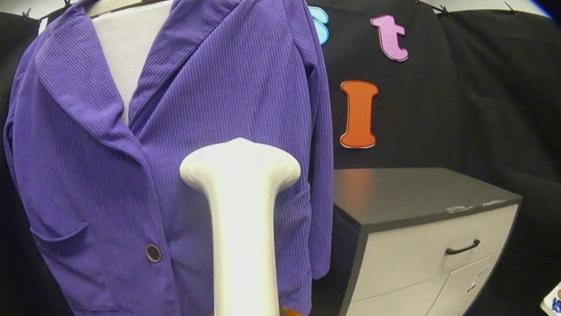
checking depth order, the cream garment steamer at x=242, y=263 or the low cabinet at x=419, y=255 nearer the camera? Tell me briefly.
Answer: The cream garment steamer, it seems.
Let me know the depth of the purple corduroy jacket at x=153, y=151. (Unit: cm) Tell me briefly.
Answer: Estimated at 26 cm.
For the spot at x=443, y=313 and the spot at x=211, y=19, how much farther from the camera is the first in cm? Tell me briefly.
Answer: About 23 cm further away.
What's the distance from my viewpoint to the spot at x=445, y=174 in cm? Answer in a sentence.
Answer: It's about 65 cm away.
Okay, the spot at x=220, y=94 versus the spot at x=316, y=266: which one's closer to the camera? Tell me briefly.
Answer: Closer: the spot at x=220, y=94
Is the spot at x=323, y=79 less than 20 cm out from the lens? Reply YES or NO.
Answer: NO
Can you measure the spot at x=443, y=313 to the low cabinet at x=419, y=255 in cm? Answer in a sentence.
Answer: The distance is about 39 cm.
